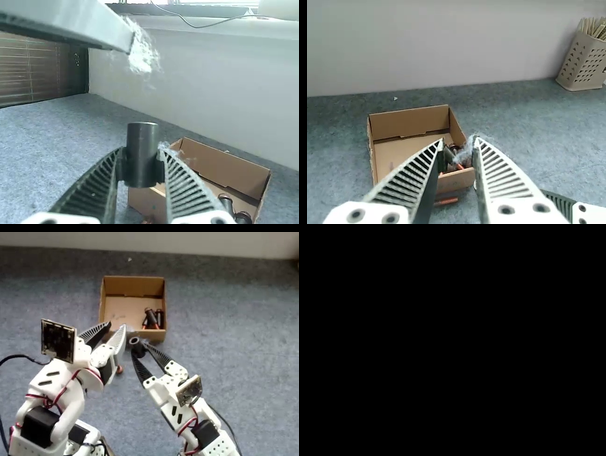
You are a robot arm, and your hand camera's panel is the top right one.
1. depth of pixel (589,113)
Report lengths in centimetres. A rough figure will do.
~56 centimetres.
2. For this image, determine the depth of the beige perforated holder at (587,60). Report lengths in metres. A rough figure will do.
~0.56 metres.
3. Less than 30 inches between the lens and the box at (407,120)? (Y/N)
Y.
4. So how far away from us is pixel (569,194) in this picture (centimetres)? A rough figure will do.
~36 centimetres.
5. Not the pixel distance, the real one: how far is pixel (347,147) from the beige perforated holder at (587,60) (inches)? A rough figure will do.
~24 inches.
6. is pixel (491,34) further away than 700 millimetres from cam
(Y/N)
N.
